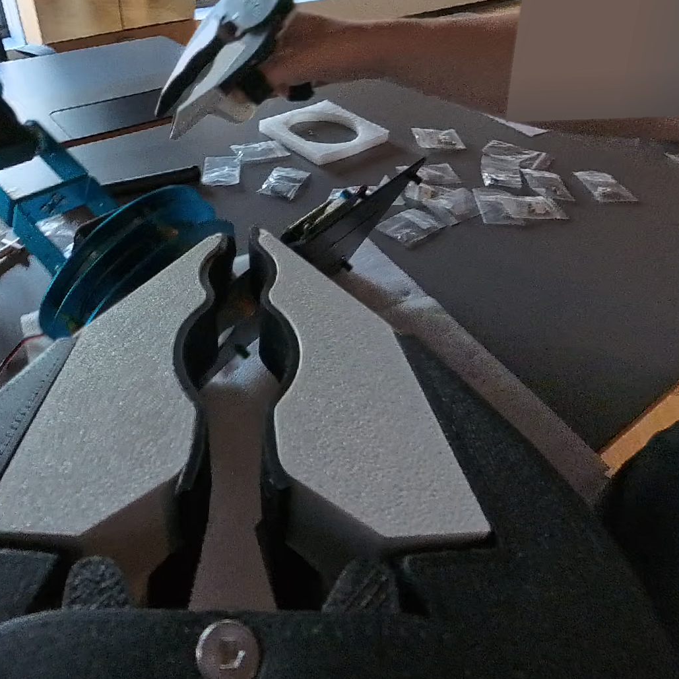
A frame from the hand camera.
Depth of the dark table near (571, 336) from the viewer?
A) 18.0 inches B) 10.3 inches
A)
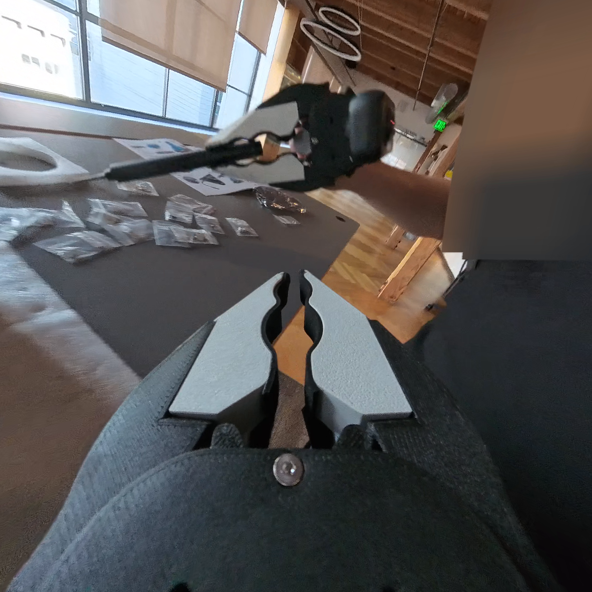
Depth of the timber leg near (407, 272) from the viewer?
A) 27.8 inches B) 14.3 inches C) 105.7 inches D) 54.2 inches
C)
